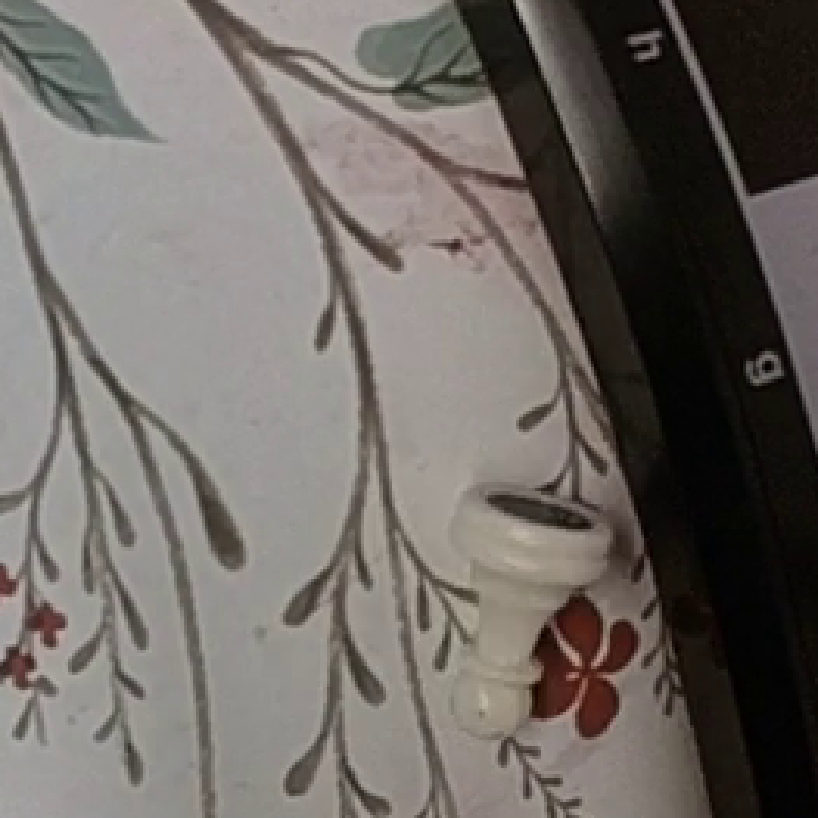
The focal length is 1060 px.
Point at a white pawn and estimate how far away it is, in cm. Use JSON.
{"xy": [533, 545], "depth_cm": 10.5}
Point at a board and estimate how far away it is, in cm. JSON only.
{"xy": [804, 169], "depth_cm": 9.0}
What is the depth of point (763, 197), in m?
0.090
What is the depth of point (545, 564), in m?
0.105
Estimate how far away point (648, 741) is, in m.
0.108
